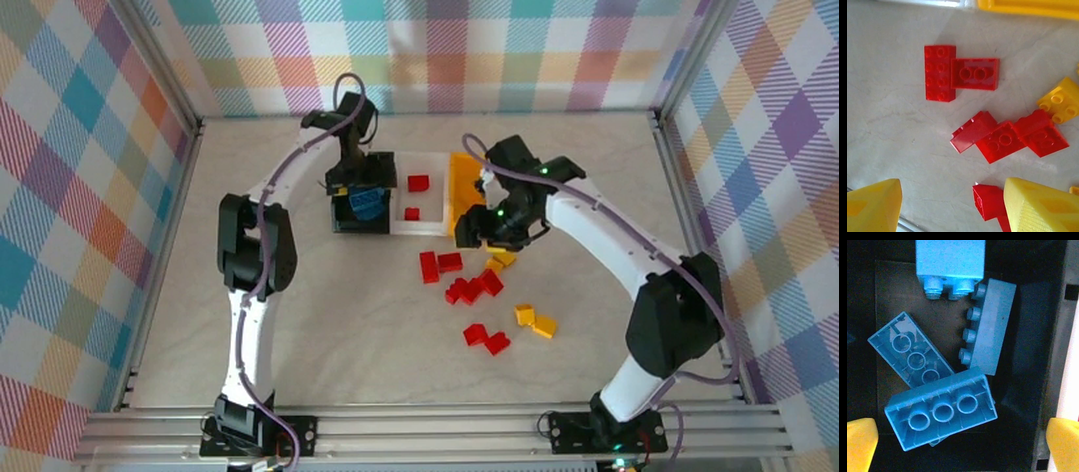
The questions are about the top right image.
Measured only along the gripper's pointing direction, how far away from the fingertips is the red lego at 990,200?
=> Roughly 9.4 cm
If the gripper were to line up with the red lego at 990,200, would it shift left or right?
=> Right
